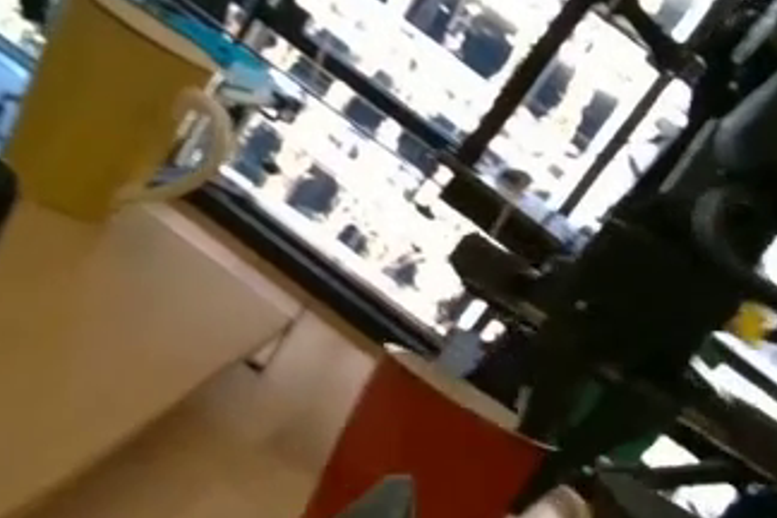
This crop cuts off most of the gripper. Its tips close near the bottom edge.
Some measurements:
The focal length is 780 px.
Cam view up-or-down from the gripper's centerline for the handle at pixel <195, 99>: up
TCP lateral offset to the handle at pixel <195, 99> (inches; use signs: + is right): -5.9
